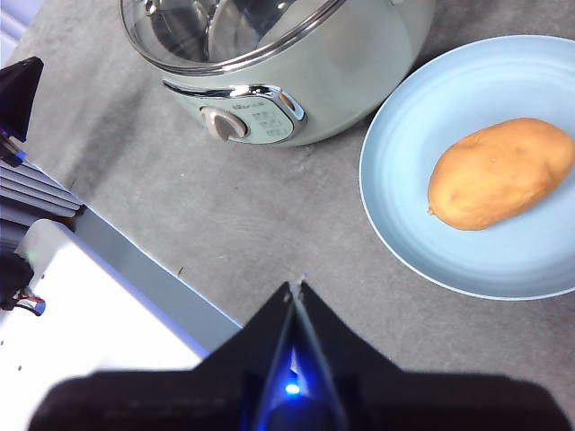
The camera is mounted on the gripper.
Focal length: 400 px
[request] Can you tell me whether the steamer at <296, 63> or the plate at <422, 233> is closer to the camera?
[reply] The steamer, I think.
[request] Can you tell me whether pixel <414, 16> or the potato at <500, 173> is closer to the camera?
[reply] The potato at <500, 173>, I think.
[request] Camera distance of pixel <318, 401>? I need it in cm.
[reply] The camera is 8.8 cm from pixel <318, 401>.
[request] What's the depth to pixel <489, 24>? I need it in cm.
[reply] Its depth is about 34.9 cm.
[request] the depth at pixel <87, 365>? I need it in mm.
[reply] I'd estimate 426 mm.
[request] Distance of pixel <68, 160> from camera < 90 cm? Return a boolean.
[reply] True
